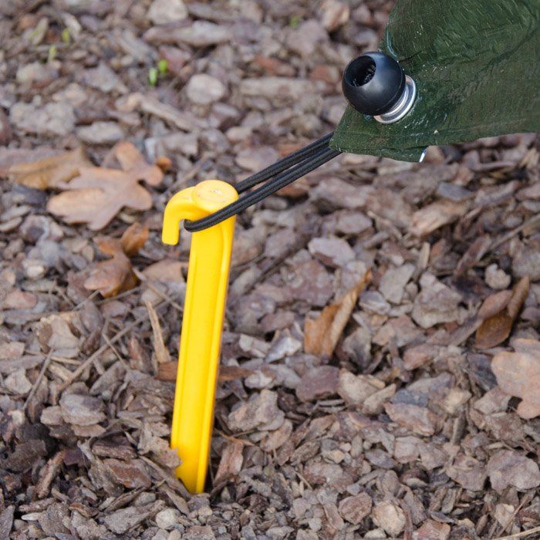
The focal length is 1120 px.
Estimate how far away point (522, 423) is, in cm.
56.8
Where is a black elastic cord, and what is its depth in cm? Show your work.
Position in the image: (265, 188)
Endpoints: (190, 231), (333, 150)
Apparent span = sqrt((333 - 190)^2 + (231 - 150)^2) = 164 px
Actual span ≈ 7.6 cm
Distance = focal length * actual span / apparent span = 1120 * 7.6 / 164 = 51.9 cm
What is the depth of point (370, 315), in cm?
64.7
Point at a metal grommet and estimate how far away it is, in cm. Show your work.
Position in the image: (400, 104)
Endpoints: (386, 123), (415, 83)
Apparent span = sqrt((415 - 386)^2 + (123 - 83)^2) = 49 px
Actual span ≈ 2.1 cm
Distance = focal length * actual span / apparent span = 1120 * 2.1 / 49 = 48.0 cm
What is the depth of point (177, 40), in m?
0.800
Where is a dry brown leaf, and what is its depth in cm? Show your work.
Position in the image: (107, 190)
Endpoints: (55, 214), (156, 166)
Apparent span = sqrt((156 - 55)^2 + (214 - 166)^2) = 112 px
Actual span ≈ 7.0 cm
Distance = focal length * actual span / apparent span = 1120 * 7.0 / 112 = 70.0 cm
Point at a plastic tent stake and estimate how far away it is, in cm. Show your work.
Position in the image: (199, 323)
Endpoints: (192, 492), (208, 180)
Apparent span = sqrt((208 - 192)^2 + (492 - 180)^2) = 312 px
Actual span ≈ 15.5 cm
Distance = focal length * actual span / apparent span = 1120 * 15.5 / 312 = 55.6 cm
